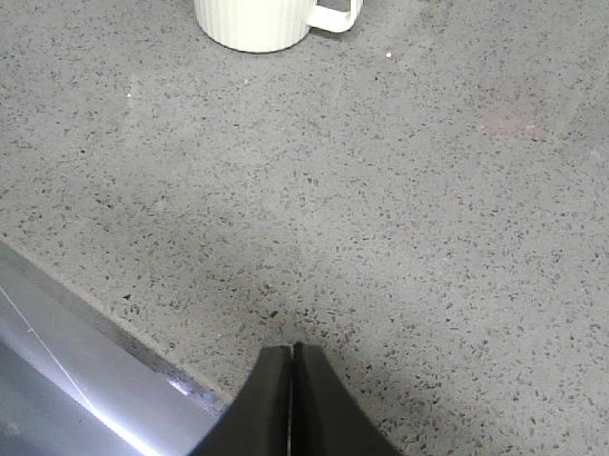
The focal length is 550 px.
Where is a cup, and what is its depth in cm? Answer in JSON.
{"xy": [243, 25], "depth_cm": 31.6}
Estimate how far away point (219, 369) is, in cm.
22.7
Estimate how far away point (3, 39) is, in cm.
32.1
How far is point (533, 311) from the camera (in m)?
0.26
